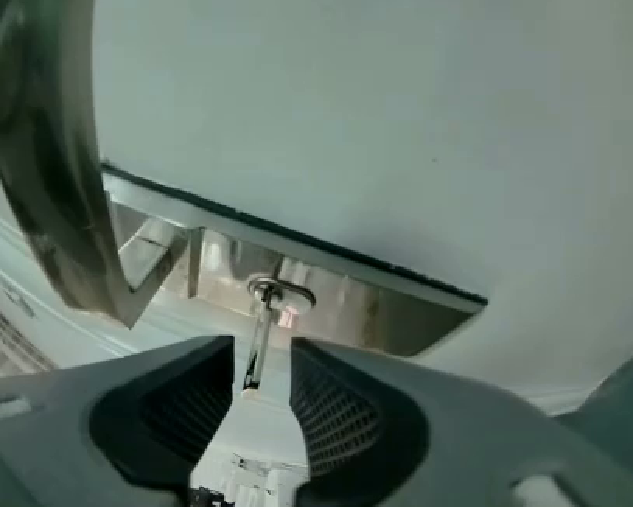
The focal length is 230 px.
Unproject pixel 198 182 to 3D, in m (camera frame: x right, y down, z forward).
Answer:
(-0.048, -0.029, 0.085)

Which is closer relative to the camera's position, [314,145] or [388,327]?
[314,145]

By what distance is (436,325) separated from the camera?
15.4cm

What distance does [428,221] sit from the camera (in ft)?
0.30

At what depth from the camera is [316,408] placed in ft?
0.31

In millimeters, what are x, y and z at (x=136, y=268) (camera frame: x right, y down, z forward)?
(-81, 9, 88)

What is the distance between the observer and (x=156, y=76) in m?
0.05

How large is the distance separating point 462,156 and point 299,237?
78 mm

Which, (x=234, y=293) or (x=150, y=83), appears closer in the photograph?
(x=150, y=83)

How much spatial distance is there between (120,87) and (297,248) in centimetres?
10.7

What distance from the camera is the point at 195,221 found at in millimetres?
95

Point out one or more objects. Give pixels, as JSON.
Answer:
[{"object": "small metal key", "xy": [257, 336]}]

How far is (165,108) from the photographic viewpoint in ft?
0.20

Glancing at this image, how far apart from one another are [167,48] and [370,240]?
0.10 meters

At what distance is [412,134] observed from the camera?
0.07 meters

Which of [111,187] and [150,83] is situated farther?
[111,187]

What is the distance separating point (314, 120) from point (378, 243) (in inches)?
2.22

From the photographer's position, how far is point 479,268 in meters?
0.11
